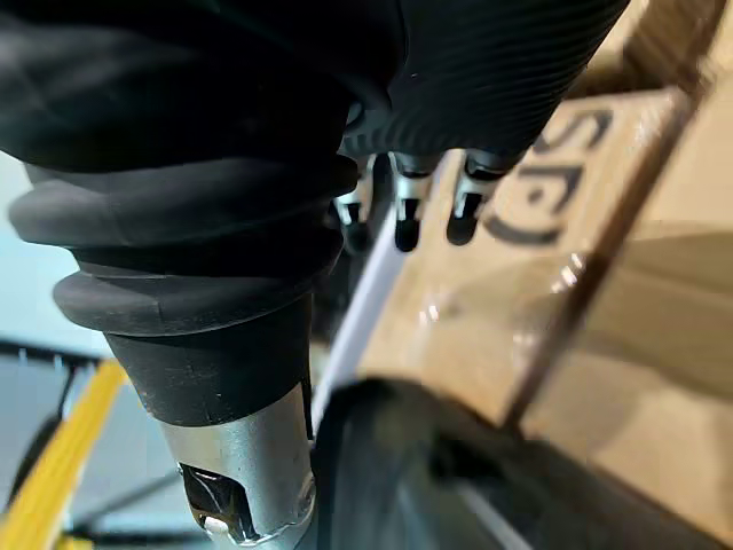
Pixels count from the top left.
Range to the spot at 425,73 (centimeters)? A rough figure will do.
I'd say 6 cm.

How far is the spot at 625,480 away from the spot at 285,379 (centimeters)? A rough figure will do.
About 14 cm.

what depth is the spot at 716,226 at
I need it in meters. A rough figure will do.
The depth is 0.12 m.

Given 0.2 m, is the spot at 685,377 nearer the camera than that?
yes

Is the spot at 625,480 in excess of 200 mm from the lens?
no

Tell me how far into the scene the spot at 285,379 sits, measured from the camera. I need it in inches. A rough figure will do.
Around 3 in.

